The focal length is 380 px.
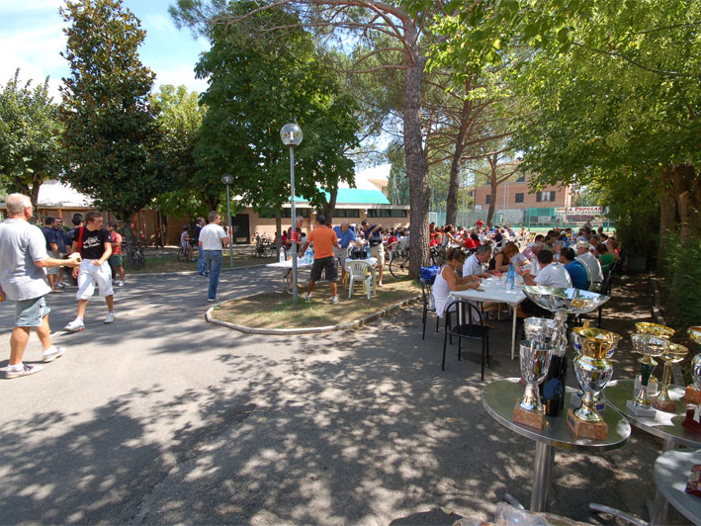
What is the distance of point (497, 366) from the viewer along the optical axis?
192 inches

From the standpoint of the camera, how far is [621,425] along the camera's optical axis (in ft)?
6.74

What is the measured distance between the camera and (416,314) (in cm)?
755

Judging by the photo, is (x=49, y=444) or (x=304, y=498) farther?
(x=49, y=444)

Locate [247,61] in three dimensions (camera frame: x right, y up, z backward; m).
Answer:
(-3.78, 7.41, -14.13)

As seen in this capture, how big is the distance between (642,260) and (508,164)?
694 inches

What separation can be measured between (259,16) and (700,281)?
12.2 meters

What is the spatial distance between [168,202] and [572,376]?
2027 cm

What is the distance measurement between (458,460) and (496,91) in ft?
31.4

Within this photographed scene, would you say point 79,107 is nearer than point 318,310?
No

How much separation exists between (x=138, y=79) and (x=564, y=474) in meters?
15.7

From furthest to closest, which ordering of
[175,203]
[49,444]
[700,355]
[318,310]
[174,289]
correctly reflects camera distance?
[175,203] > [174,289] > [318,310] > [49,444] > [700,355]

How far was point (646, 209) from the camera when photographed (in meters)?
11.8

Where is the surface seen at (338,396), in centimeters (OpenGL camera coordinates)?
(-12, -142, -404)

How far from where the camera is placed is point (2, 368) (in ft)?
15.5

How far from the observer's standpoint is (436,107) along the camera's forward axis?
15.7 meters

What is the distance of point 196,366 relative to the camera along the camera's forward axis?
4890 mm

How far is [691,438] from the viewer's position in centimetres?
191

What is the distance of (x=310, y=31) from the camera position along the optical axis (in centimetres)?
1183

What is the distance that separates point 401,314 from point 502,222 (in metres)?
43.6

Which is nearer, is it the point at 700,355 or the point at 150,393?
the point at 700,355

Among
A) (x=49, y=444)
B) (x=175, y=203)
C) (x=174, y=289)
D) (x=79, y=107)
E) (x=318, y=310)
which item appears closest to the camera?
(x=49, y=444)

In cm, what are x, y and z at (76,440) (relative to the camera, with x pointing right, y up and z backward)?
(-230, -149, -326)
